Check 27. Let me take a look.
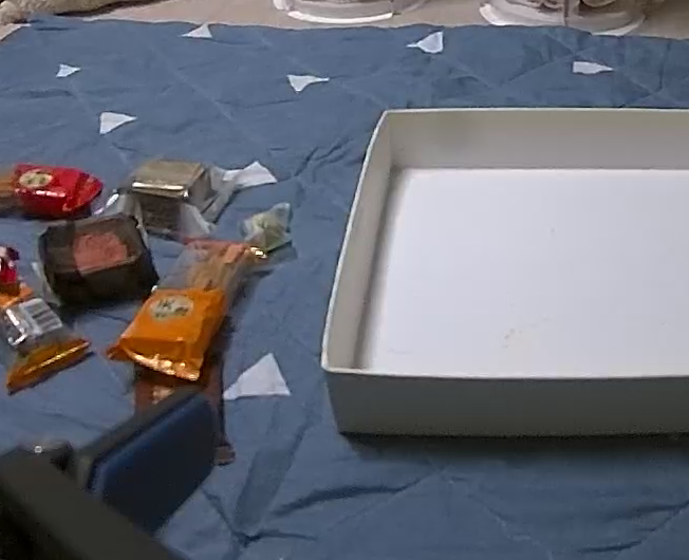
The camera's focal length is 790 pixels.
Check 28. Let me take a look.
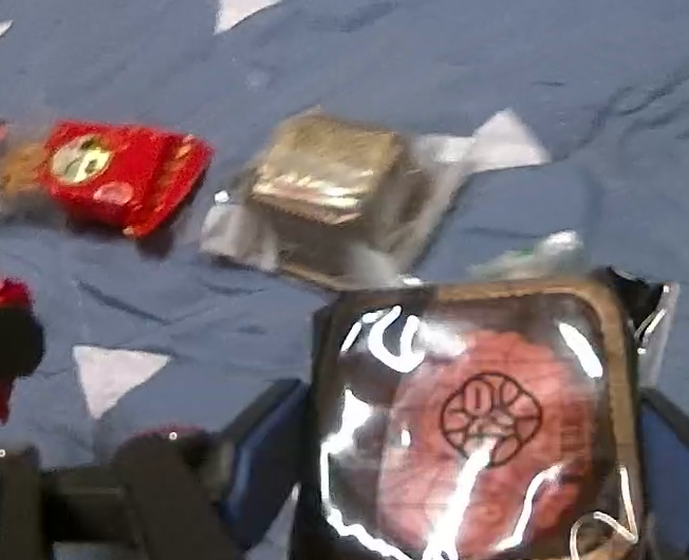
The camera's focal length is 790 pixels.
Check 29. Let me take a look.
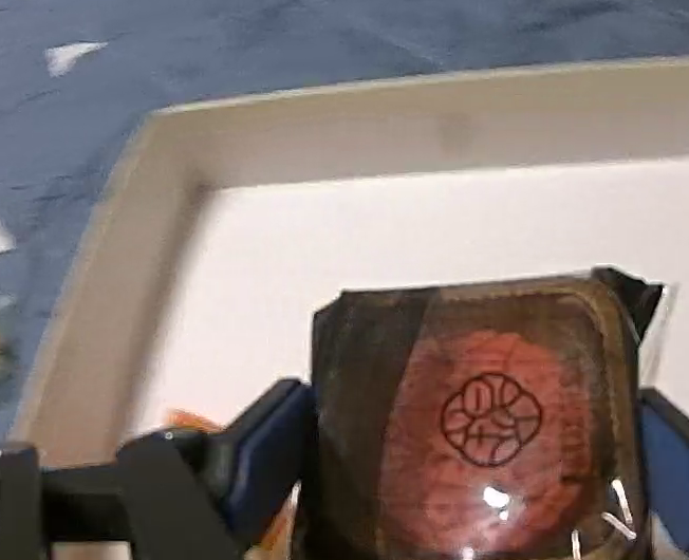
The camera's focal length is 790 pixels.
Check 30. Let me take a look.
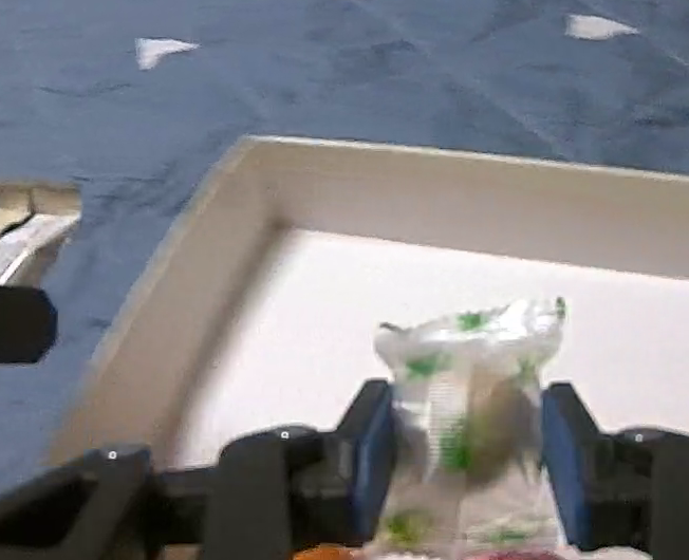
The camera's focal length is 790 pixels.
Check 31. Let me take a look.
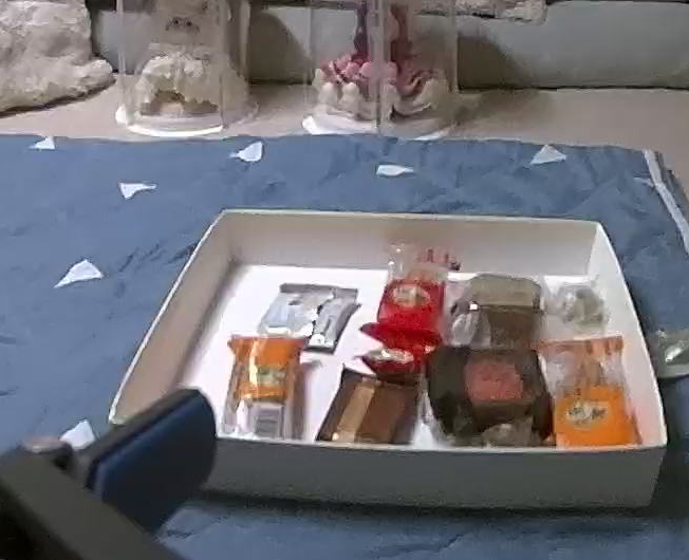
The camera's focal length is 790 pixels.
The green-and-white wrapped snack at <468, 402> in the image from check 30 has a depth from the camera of thirteen centimetres.
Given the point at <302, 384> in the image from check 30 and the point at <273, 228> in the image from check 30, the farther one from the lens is the point at <273, 228> in the image from check 30.
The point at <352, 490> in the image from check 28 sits twelve centimetres from the camera.
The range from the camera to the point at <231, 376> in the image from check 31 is fifty-six centimetres.
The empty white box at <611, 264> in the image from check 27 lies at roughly fifty centimetres from the camera.
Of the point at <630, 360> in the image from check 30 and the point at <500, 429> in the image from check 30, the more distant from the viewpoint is the point at <630, 360> in the image from check 30.
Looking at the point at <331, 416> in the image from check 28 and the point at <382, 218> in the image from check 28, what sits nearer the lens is the point at <331, 416> in the image from check 28.
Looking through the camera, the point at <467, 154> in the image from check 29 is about thirty-four centimetres away.
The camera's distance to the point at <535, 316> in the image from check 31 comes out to fifty-five centimetres.
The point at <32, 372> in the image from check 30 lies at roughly thirty-four centimetres from the camera.
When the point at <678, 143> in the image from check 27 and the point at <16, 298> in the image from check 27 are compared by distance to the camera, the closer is the point at <16, 298> in the image from check 27.
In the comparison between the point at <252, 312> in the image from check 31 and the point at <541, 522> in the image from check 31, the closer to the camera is the point at <541, 522> in the image from check 31.
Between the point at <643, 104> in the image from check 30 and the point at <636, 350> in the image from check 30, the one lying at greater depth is the point at <643, 104> in the image from check 30.
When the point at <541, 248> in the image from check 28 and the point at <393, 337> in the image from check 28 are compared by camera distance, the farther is the point at <541, 248> in the image from check 28.
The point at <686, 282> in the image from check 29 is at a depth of twenty-nine centimetres.
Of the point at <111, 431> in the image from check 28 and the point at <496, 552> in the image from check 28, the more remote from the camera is the point at <111, 431> in the image from check 28.
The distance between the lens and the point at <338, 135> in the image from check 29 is thirty-five centimetres.
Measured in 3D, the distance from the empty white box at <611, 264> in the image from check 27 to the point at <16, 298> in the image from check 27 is forty centimetres.
